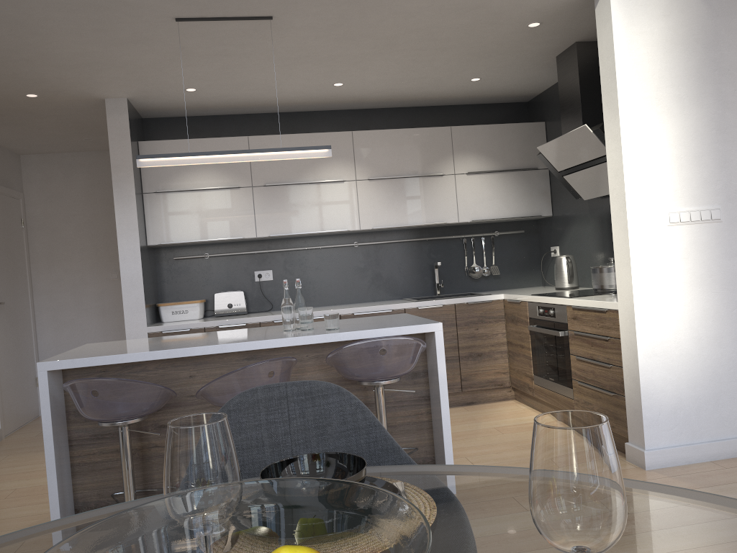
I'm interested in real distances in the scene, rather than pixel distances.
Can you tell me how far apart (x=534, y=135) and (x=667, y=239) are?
2.32 metres

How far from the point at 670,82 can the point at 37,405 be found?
5.85 metres

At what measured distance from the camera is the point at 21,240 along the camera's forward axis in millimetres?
5986

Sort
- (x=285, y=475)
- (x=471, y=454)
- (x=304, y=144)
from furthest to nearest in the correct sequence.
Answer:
(x=304, y=144)
(x=471, y=454)
(x=285, y=475)

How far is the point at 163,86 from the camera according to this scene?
437 cm

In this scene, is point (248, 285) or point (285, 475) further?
point (248, 285)

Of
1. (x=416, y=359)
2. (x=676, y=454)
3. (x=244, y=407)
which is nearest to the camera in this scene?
(x=244, y=407)

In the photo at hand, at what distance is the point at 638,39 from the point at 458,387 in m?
2.77

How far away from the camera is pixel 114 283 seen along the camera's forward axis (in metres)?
6.27

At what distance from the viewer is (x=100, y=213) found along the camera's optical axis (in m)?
6.25

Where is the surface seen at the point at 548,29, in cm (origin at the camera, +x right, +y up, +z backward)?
(110, 151, -389)

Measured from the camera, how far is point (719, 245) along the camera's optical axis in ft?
10.9

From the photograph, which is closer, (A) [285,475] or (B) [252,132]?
(A) [285,475]

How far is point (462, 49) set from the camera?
162 inches

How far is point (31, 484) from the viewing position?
12.8 ft

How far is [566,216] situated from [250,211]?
2.52 meters

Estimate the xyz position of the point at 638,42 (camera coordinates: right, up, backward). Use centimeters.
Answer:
(138, 119, -325)

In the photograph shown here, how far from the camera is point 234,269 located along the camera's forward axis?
528 centimetres

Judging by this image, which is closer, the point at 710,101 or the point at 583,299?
the point at 710,101

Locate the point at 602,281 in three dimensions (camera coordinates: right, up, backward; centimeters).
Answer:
(152, -3, -413)

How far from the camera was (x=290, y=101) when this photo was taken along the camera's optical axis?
502 centimetres

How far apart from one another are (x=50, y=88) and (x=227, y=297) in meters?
1.92

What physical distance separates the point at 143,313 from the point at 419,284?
227 cm
